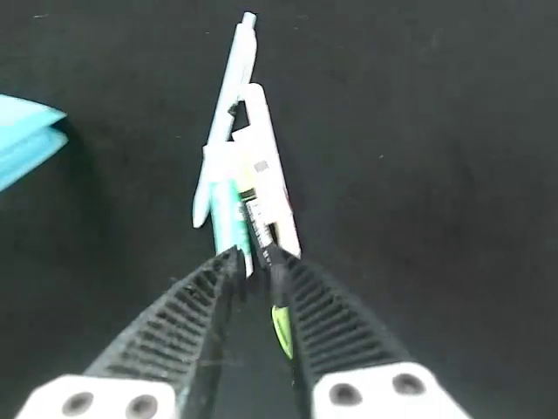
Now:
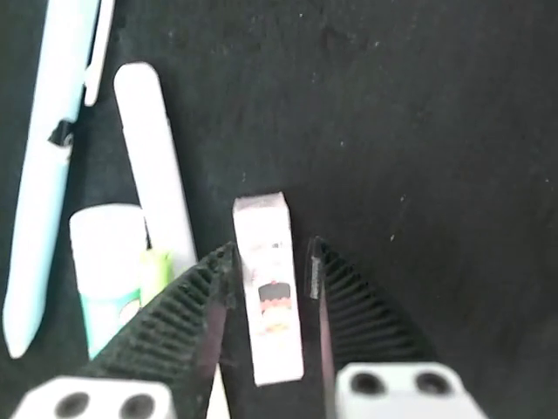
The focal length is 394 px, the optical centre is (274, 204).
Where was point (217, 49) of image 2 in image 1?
[294, 73]
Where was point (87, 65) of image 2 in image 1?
[240, 83]
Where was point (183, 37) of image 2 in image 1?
[280, 69]
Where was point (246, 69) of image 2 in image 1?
[307, 80]
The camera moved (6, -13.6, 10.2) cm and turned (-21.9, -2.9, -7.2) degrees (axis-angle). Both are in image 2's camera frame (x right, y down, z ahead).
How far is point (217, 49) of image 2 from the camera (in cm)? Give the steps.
Match in image 1: (294, 73)
Lens distortion: small
With the camera's turn undone = (294, 73) rotated by (21.9, 2.9, 7.2) degrees = (353, -125)
Shift in y = -125 - 49 = -174 px
Pixels from centre = -125 - 204 = -329 px
Depth = (focal length * move down - pixels from centre * move ahead) / shift = (394 * (-13.6) - (-329) * 10.2) / (-174) = (-5358.4 - (-3355.8)) / (-174) = -2002.6 / (-174) = 11.5 cm
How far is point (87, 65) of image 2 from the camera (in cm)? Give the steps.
Match in image 1: (240, 83)
Lens distortion: small
With the camera's turn undone = (240, 83) rotated by (21.9, 2.9, 7.2) degrees = (285, -117)
Shift in x = 285 - 87 = 198 px
Pixels from centre = 285 - 274 = 11 px
Depth = (focal length * move right - pixels from centre * move ahead) / shift = (394 * 6 - 11 * 10.2) / 198 = (2364 - 112.2) / 198 = 2251.8 / 198 = 11.4 cm
